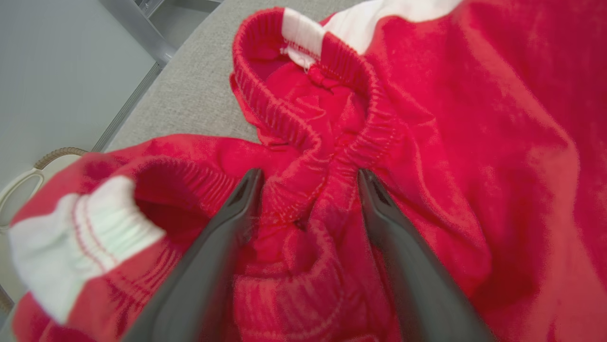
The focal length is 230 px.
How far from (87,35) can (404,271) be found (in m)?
0.590

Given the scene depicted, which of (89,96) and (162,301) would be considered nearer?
(162,301)

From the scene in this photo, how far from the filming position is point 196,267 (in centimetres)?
6.1

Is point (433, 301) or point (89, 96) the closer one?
point (433, 301)

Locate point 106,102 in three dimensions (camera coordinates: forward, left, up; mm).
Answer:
(477, 417, 127)

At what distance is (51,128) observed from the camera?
404 millimetres

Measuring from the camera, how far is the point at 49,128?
400 mm

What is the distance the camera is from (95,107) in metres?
0.460

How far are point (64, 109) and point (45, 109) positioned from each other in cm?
3.0

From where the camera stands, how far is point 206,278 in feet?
0.197

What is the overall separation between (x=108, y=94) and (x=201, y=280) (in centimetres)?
59.1

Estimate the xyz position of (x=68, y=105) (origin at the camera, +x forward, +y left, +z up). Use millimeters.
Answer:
(414, 440, 107)

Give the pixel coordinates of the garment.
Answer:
(450,142)

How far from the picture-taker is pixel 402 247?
0.225 ft

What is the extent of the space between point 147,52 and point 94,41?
111 millimetres

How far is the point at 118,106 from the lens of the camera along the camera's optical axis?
1.651 ft

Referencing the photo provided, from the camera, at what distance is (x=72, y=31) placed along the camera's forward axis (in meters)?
0.372
